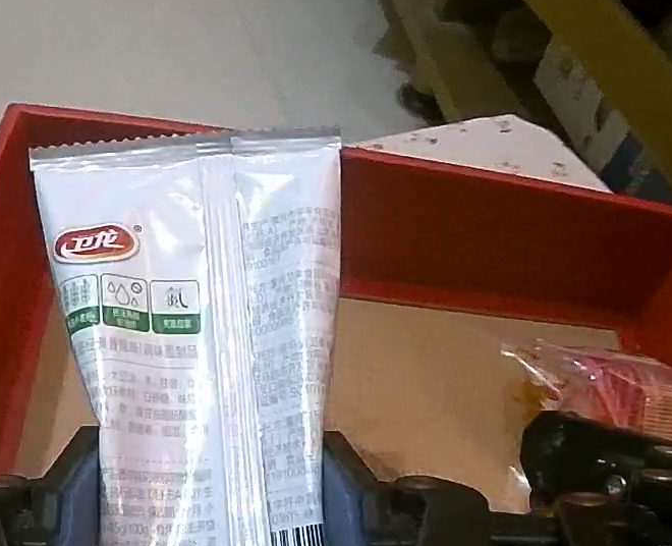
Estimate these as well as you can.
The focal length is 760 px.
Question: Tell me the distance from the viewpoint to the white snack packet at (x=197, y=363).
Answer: Depth: 14.3 centimeters.

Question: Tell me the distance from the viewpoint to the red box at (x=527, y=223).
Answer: Depth: 29.7 centimeters.

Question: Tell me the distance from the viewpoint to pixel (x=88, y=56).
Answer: Depth: 85.5 centimeters.

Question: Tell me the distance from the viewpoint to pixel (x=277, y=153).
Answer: Depth: 16.3 centimeters.

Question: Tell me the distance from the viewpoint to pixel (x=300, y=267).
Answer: Depth: 15.5 centimeters.

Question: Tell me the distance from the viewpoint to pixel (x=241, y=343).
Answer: Depth: 14.6 centimeters.

